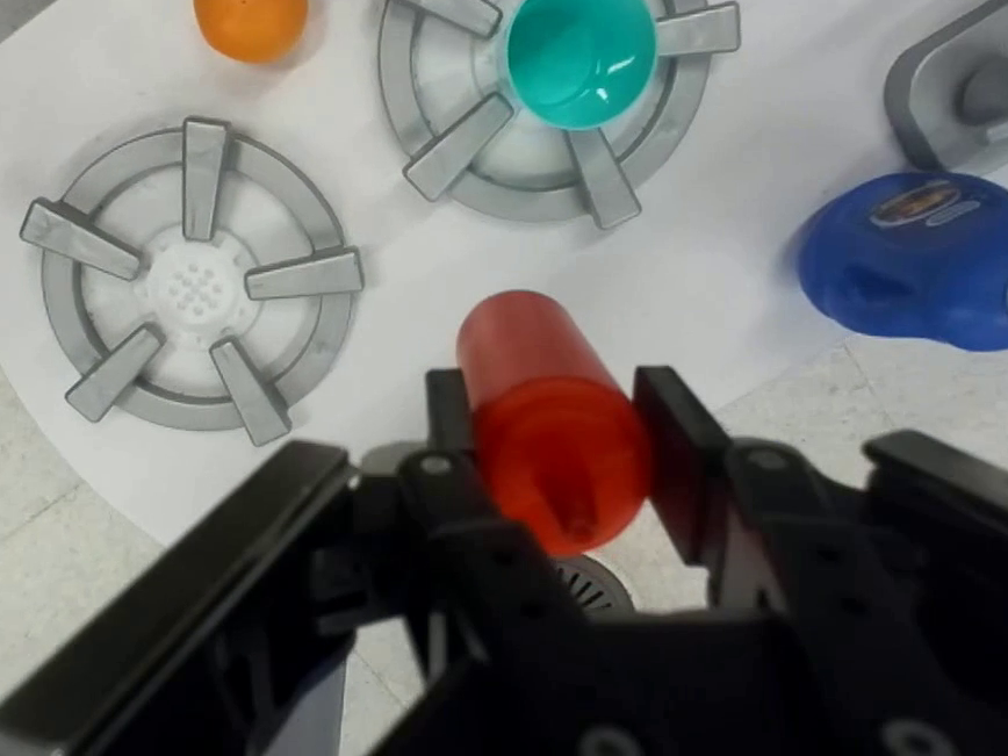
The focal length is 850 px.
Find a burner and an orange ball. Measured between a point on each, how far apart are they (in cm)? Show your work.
Burner: at (200, 283), depth ≈ 35.9 cm
Orange ball: at (251, 5), depth ≈ 30.8 cm
Difference in the image plane ≈ 10.2 cm
Depth difference = 35.9 - 30.8 = 5.1 cm
Total distance = √(difference in the image plane² + depth difference²) = √(10.2² + 5.1²) = 11.4 cm
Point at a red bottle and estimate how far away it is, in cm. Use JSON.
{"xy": [561, 434], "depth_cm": 15.3}
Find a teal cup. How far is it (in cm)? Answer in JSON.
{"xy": [581, 31], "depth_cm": 27.2}
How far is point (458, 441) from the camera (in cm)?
13.6
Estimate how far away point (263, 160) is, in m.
0.347
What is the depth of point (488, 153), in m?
0.351
